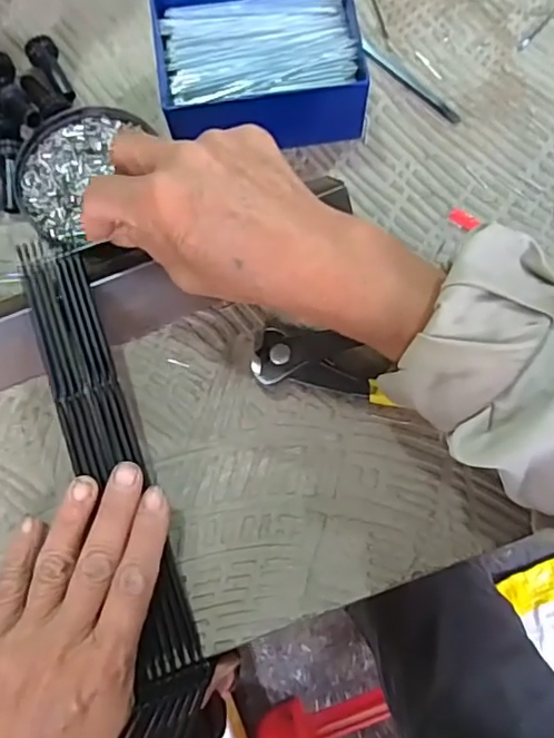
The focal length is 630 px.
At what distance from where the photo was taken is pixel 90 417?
0.32 m

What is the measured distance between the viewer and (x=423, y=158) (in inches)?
14.51

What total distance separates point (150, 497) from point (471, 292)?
0.17 metres

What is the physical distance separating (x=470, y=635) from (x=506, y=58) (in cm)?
39.3

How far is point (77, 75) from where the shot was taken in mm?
396

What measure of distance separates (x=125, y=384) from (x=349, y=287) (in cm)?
13.9

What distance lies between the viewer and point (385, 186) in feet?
1.20

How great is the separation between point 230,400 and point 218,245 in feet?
0.32

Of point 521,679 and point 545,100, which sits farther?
point 521,679

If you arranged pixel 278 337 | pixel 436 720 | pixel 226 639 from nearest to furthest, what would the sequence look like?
pixel 226 639 → pixel 278 337 → pixel 436 720

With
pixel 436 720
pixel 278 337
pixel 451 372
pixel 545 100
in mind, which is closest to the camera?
pixel 451 372

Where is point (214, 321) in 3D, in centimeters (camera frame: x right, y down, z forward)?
(-3.4, -2.5, 34.6)

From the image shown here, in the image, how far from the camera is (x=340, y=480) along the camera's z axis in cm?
31.9

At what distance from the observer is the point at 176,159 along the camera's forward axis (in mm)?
264

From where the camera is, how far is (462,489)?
314mm

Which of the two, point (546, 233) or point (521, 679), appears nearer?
point (546, 233)

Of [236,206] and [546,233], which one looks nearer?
[236,206]

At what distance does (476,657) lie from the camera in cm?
45.4

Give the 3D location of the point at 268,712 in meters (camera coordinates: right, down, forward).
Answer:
(-0.012, 0.558, 1.002)

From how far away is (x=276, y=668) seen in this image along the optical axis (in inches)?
40.50

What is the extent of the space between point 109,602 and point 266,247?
172 millimetres

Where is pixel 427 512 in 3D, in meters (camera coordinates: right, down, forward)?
(0.076, 0.072, 0.312)

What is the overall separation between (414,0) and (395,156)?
4.38 inches
